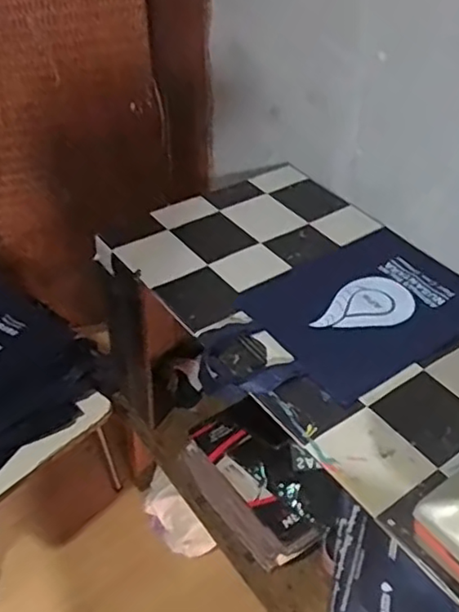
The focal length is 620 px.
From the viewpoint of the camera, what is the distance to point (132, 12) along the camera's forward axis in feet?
5.678

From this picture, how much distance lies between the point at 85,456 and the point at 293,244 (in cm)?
96.3

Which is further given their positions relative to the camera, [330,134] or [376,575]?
[330,134]

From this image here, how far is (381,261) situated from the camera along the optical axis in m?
1.209

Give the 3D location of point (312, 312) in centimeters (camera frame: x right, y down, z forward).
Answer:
(14.7, 1.1, 108.5)

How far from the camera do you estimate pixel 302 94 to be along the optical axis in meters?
1.551

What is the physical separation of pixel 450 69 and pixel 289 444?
0.788 meters

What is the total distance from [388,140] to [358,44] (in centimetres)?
21.6

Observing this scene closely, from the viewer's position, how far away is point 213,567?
1.583 metres

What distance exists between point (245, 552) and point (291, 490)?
0.155 meters

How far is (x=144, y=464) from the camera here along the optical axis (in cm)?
161.9

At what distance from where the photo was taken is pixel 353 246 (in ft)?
4.051

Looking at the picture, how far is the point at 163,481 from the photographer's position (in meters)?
1.634

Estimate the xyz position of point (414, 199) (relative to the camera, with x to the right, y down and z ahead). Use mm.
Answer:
(407, -234, 1361)

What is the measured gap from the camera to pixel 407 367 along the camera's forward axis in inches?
38.79

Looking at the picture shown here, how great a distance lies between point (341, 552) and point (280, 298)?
48.0cm

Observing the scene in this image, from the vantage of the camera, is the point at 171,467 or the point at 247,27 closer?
the point at 171,467

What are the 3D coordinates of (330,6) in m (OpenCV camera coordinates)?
(0.233, -0.687, 1.460)

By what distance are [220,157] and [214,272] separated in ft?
2.473

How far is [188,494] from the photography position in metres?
1.360

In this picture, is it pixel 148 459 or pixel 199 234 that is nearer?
pixel 199 234

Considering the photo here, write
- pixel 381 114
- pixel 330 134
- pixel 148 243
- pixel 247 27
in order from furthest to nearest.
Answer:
pixel 247 27, pixel 330 134, pixel 381 114, pixel 148 243

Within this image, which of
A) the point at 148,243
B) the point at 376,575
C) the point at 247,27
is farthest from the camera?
the point at 247,27
